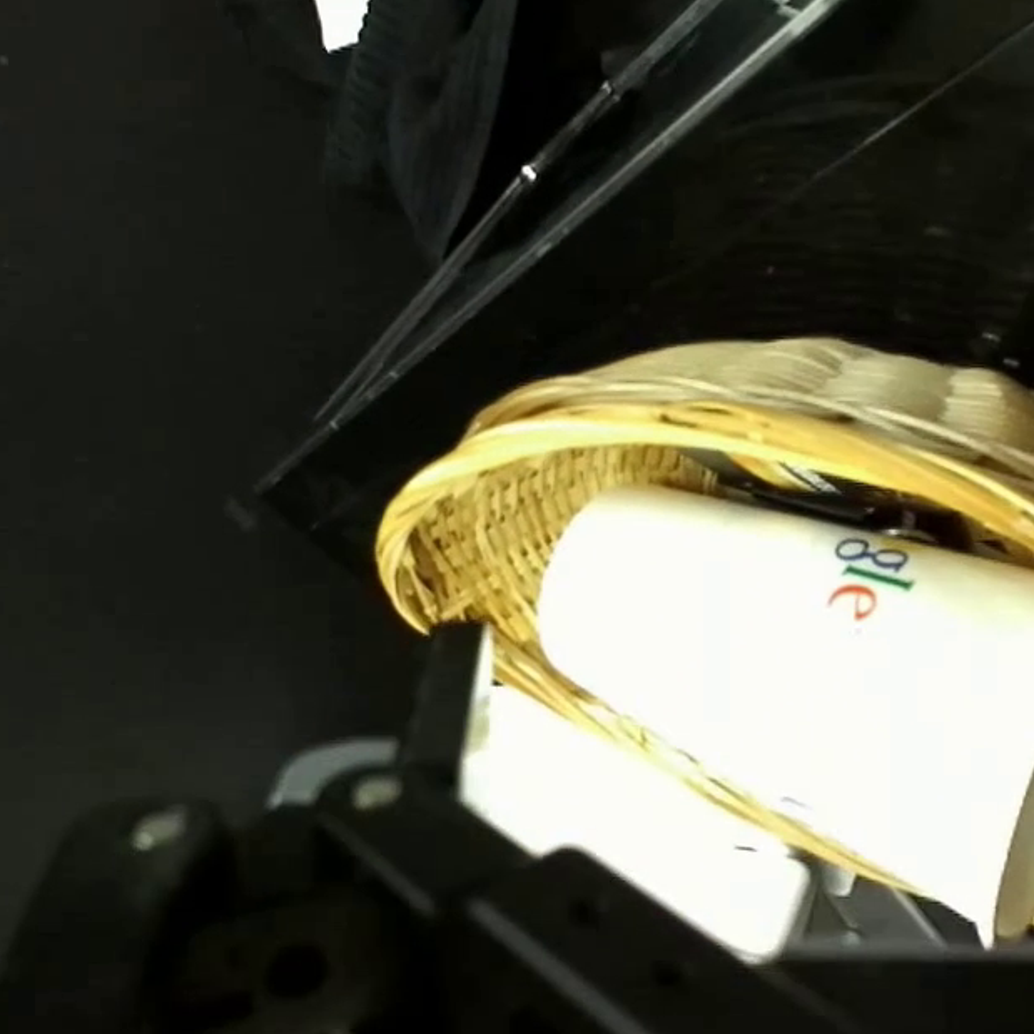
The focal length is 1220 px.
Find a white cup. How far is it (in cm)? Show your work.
Location: (882, 679)
Edge pixels: (755, 797), (909, 541)
Size in pixels = √((909 − 755)² + (797 − 541)²) = 299 px
True size ≈ 6.9 cm
Depth = focal length × true size / size in pixels = 1220 × 6.9 / 299 = 28.2 cm
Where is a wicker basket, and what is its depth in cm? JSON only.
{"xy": [986, 450], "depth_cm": 24.1}
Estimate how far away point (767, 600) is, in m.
0.285
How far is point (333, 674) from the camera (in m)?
0.617
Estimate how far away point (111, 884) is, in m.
0.099
